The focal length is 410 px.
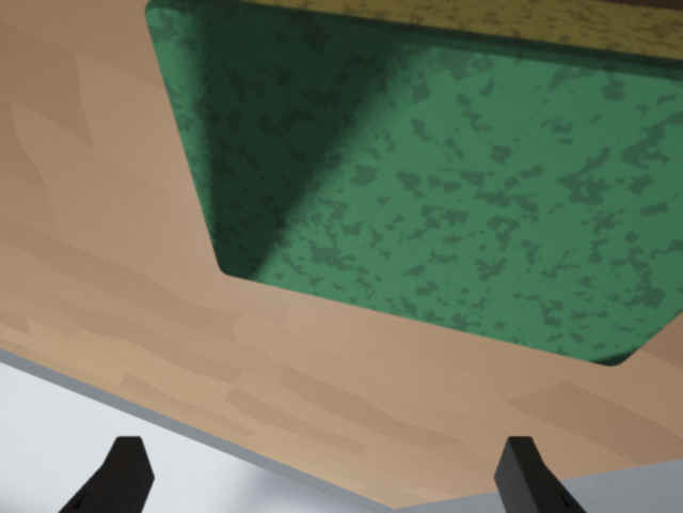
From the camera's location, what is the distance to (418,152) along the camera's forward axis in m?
0.073

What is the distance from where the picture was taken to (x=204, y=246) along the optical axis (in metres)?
0.162

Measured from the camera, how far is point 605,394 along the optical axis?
164 millimetres

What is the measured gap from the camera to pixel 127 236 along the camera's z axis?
171 mm

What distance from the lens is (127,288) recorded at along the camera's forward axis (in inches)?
8.06

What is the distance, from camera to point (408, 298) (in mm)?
104

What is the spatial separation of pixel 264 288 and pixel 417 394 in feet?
0.320

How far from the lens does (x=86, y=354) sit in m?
0.296

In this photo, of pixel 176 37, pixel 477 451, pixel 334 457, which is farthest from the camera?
pixel 334 457

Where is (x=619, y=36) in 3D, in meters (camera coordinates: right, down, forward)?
(0.042, -0.033, 0.062)

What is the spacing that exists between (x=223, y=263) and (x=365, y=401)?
14.8cm

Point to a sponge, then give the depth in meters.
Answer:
(442, 158), 0.072 meters

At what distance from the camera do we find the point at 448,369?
18.1 centimetres

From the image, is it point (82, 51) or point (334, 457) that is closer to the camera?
point (82, 51)

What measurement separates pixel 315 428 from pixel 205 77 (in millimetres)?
259

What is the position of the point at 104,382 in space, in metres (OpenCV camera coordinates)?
(-0.196, 0.103, 0.337)

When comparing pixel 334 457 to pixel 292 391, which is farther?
pixel 334 457

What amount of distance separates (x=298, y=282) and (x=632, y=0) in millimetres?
91
